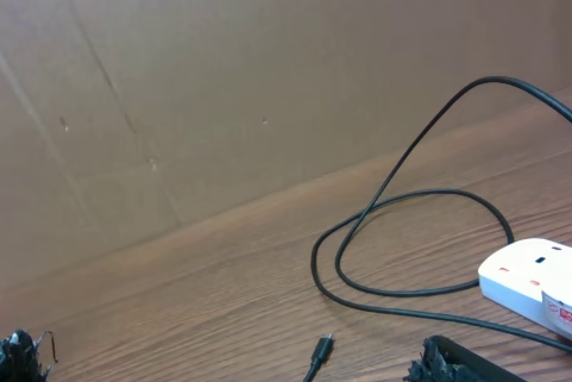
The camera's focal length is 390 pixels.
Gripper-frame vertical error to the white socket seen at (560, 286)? down: 7 centimeters
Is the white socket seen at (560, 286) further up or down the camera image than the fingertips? up
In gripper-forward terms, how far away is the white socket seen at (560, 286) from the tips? 13 centimeters
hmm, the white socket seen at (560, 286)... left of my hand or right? right
